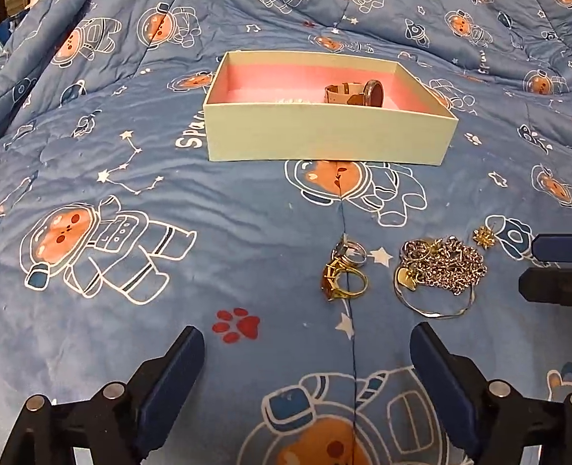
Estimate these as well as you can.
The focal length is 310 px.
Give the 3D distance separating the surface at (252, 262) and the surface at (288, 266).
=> 1.9 cm.
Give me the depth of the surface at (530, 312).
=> 13.7 cm.
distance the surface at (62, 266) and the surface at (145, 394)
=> 12.9 cm.
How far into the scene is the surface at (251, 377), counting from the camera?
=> 11.7 cm.
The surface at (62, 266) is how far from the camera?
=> 15.1 cm.
